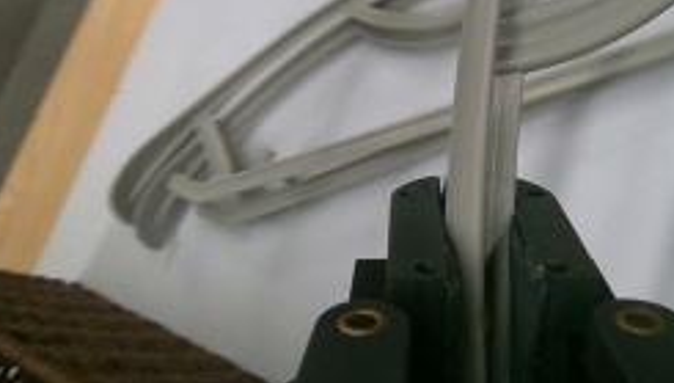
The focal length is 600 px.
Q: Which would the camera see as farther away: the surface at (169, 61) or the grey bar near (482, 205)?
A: the surface at (169, 61)
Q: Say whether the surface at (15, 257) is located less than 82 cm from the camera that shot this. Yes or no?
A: yes
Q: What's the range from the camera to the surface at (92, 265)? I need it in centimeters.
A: 38.6 cm
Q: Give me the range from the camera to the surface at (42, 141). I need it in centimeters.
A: 47.0 cm
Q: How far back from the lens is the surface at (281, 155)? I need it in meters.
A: 0.342 m
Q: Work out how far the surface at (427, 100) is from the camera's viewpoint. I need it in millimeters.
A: 308 mm
